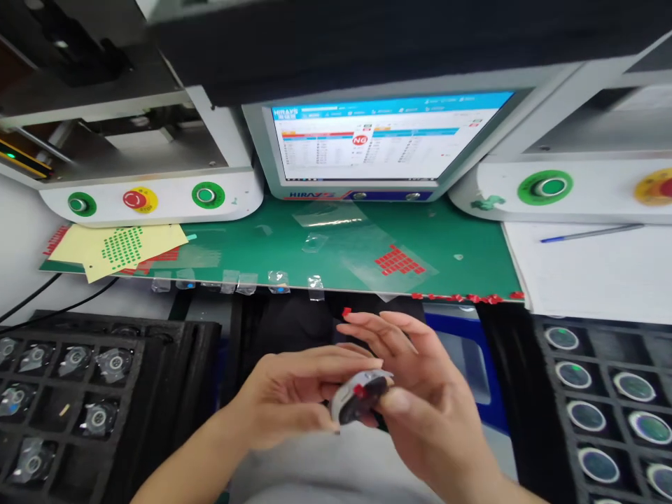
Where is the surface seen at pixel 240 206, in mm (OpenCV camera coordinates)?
(-164, -105, 358)

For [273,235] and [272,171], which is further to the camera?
[273,235]

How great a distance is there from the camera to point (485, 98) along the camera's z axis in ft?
0.803

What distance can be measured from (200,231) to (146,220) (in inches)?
4.02

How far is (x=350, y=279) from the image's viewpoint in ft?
1.192

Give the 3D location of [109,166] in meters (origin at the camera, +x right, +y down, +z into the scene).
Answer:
(-0.411, -0.213, 0.323)

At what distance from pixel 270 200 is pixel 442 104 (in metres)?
0.293

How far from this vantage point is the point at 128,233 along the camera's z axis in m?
0.359

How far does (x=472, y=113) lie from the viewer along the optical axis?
0.855 ft

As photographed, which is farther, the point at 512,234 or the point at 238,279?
the point at 512,234

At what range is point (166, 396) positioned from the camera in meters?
0.282

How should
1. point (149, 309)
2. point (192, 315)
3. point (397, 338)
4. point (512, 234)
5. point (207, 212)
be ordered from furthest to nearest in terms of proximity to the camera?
point (192, 315) → point (149, 309) → point (512, 234) → point (207, 212) → point (397, 338)

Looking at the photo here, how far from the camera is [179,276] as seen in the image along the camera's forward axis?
0.333 metres

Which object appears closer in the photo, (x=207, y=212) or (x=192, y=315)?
(x=207, y=212)

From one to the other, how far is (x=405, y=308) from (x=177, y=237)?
0.439m

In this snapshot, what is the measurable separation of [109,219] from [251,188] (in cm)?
29.1

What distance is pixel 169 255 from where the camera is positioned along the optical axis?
0.350 m

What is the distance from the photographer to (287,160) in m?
0.305

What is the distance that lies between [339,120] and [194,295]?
98.6 centimetres

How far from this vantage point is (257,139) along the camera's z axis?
256 mm

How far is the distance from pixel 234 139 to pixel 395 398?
36.5 cm

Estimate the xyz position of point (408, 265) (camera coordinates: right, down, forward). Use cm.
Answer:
(10.4, 2.8, 38.1)

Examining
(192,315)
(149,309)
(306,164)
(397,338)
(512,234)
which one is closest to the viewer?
(397,338)
